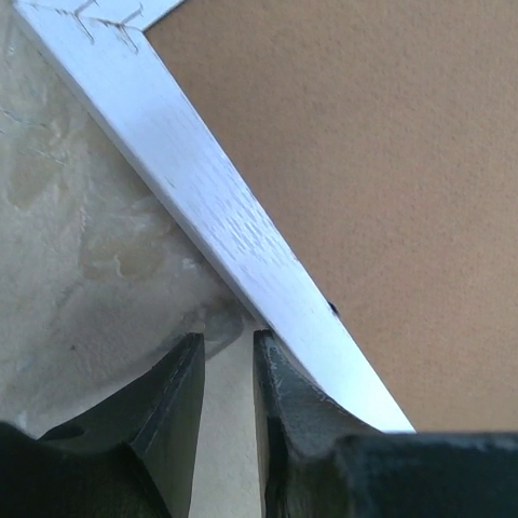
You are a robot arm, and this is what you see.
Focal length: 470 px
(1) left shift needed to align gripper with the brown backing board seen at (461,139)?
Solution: no
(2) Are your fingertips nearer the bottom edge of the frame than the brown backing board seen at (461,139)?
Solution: yes
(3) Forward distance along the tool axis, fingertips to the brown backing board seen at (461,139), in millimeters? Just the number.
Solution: 54
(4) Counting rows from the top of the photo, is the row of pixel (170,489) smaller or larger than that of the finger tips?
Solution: larger
